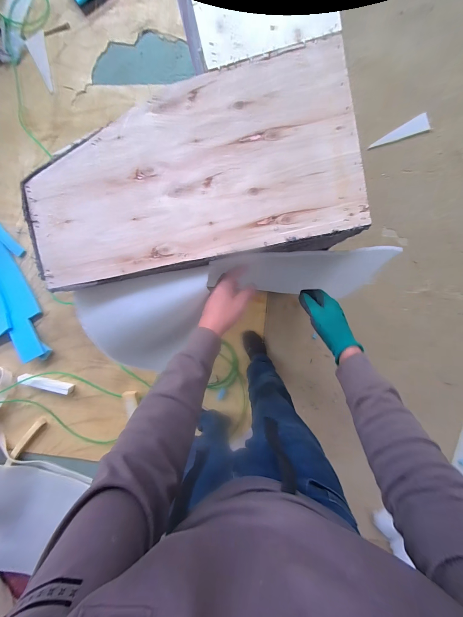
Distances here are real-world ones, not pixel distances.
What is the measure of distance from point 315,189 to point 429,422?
5.074ft

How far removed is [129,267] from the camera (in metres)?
0.477

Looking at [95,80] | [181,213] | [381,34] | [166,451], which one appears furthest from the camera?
[95,80]

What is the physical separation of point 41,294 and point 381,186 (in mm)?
1927

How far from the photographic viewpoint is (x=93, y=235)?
1.575 feet

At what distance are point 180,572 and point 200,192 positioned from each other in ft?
1.624

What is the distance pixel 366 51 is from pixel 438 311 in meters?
1.287

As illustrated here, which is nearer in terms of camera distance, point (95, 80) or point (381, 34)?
point (381, 34)

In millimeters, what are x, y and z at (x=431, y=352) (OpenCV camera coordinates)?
(1065, 234, 1340)

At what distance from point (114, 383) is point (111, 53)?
1.711 meters

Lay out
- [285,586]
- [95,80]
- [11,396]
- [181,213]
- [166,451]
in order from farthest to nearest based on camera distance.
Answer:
[11,396]
[95,80]
[181,213]
[166,451]
[285,586]

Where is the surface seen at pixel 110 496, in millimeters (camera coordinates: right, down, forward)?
(-129, 202, 269)

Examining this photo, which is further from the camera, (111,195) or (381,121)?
(381,121)

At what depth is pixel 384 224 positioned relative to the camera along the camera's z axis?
134.4 cm

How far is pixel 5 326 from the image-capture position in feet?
4.741

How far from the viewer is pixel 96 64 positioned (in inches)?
50.46

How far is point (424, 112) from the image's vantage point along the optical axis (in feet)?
3.851

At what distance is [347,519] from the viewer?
40.3 cm

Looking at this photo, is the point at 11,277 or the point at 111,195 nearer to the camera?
the point at 111,195

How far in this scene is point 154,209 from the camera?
0.467 m

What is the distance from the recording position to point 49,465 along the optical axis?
1.651m

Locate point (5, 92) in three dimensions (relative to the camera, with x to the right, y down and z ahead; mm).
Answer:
(-1164, -1113, 1295)

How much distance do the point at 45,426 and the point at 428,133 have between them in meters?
2.577
